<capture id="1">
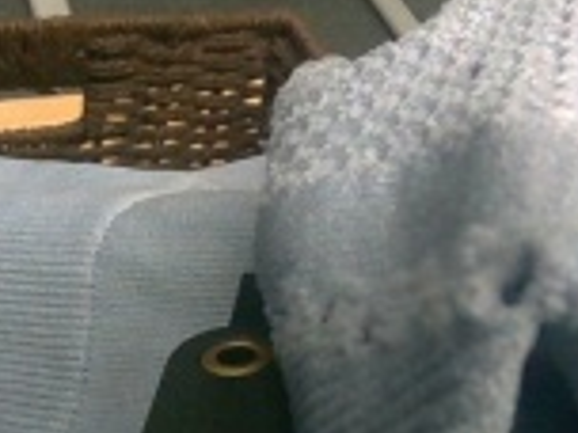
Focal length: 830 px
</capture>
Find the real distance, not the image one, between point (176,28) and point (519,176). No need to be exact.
29 cm
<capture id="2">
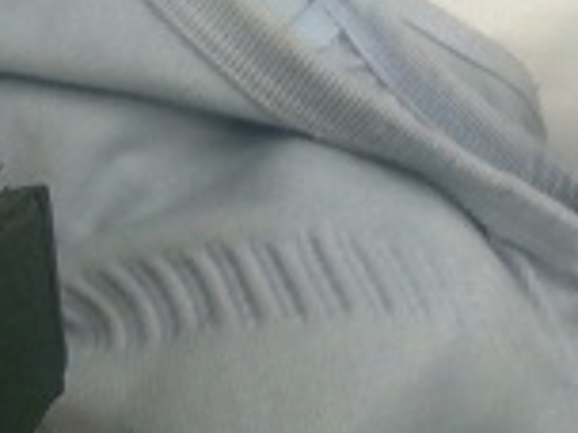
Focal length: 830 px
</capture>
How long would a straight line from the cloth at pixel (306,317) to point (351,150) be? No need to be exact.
4 cm
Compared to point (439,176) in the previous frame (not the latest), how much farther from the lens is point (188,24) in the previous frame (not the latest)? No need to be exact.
26 cm
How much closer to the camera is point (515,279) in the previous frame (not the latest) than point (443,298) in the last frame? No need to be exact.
7 cm
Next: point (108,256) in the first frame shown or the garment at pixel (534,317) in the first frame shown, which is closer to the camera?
The garment at pixel (534,317) in the first frame shown
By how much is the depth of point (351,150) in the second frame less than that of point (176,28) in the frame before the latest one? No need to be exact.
19 cm
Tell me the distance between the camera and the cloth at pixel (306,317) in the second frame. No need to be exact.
13 cm
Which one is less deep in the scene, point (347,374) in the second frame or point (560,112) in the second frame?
Point (347,374) in the second frame
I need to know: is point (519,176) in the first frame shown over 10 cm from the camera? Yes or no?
No
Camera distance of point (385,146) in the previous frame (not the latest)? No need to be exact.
8 cm
